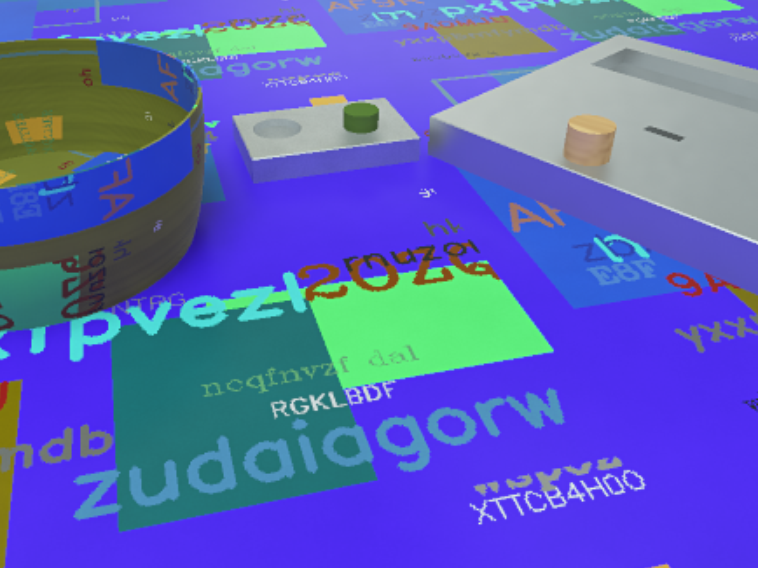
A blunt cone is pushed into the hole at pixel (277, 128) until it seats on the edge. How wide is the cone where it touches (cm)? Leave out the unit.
2.1

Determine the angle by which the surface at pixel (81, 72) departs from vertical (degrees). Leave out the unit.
2

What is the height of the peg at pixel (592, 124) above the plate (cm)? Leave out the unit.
1.3

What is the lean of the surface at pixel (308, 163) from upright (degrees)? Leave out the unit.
0

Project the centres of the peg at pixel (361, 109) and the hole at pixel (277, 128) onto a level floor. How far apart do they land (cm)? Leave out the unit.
3.7

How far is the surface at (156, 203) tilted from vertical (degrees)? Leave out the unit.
4

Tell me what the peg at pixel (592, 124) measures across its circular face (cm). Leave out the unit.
1.8

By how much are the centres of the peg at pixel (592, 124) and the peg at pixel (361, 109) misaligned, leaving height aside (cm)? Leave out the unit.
9.8

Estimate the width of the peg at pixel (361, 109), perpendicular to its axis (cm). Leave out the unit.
1.6

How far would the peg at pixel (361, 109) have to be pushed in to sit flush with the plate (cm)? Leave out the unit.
0.8

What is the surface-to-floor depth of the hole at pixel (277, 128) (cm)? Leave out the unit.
0.3

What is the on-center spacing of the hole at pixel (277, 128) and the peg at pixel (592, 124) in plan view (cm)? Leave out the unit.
13.1

